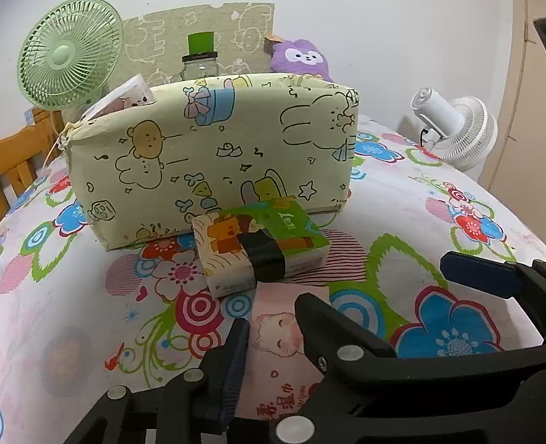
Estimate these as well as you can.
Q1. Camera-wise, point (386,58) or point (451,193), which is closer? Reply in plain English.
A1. Point (386,58) and point (451,193) differ in depth, and the closer of them is point (451,193).

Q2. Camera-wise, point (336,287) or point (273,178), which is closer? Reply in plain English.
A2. Point (336,287) and point (273,178) differ in depth, and the closer of them is point (336,287).

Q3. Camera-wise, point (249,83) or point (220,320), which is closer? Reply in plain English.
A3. Point (249,83) and point (220,320) differ in depth, and the closer of them is point (220,320).

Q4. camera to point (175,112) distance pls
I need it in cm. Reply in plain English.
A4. The depth of point (175,112) is 13.0 centimetres.

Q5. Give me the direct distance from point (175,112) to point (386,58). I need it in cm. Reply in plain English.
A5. The distance separating point (175,112) and point (386,58) is roughly 79.0 centimetres.

